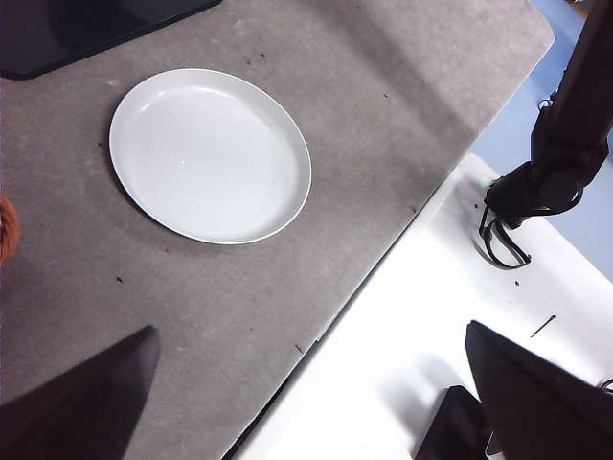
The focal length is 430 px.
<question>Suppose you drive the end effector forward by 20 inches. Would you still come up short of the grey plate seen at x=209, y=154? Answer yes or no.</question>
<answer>no</answer>
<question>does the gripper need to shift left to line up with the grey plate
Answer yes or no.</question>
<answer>yes</answer>
